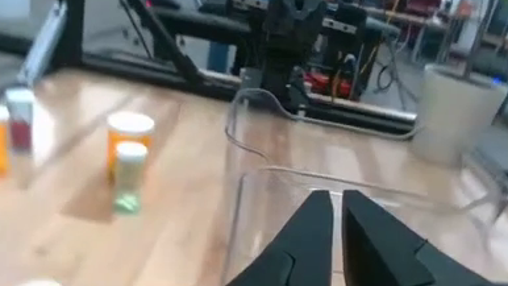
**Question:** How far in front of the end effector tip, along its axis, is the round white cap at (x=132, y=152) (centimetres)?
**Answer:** 24.4 cm

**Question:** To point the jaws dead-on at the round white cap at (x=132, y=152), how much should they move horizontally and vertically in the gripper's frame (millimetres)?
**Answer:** left: 142 mm, down: 90 mm

